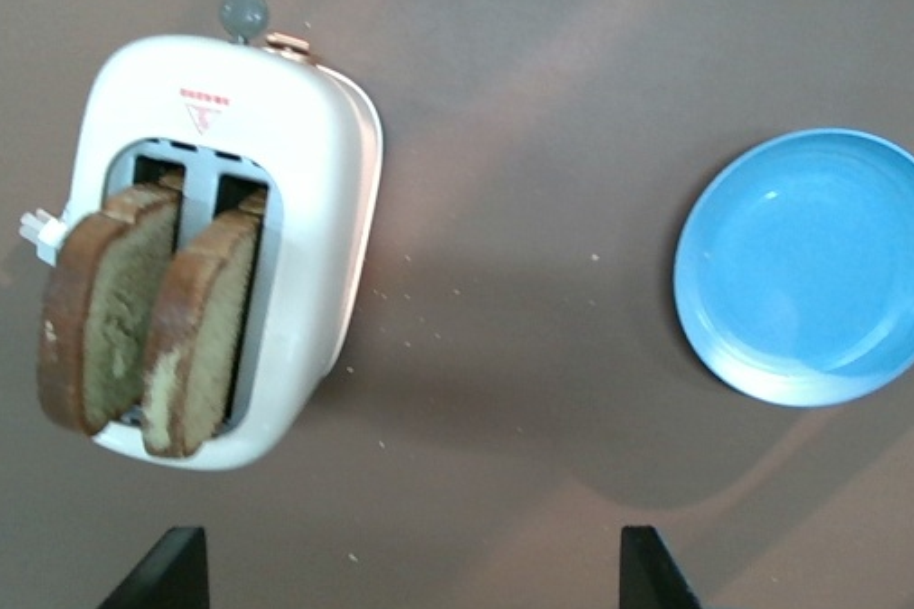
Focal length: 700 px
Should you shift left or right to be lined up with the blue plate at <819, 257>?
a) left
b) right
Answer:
b)
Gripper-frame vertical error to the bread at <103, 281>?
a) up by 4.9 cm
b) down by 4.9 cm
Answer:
a)
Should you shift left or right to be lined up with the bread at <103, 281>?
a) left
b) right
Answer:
a)
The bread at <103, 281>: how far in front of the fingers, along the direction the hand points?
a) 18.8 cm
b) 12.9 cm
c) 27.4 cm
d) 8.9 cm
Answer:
b)
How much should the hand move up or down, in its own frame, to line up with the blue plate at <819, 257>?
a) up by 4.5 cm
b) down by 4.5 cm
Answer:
a)
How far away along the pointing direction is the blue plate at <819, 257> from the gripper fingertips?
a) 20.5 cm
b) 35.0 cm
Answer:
b)
